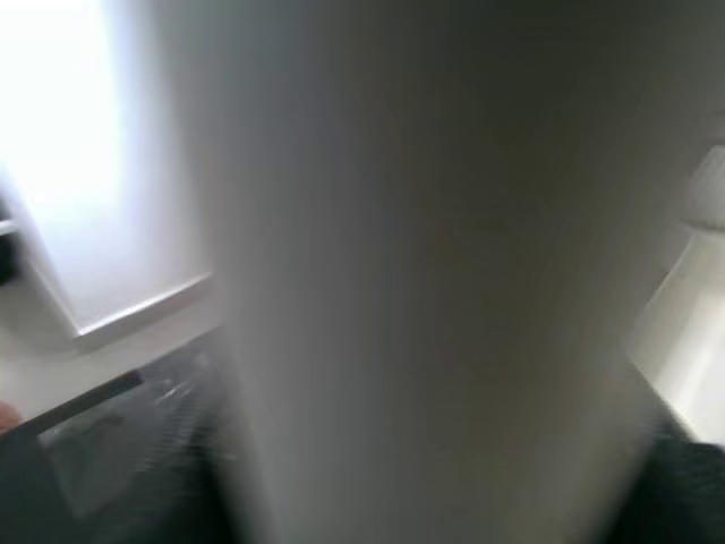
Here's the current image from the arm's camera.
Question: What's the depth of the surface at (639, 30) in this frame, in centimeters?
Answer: 4.5 cm.

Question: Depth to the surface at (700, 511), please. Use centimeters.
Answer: 5.3 cm.

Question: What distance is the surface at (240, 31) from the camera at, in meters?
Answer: 0.044 m.

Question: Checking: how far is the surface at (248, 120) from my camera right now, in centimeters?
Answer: 5.0 cm.

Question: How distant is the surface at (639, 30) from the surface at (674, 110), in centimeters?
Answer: 1.4 cm.

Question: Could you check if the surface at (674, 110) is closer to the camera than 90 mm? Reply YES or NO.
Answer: YES.

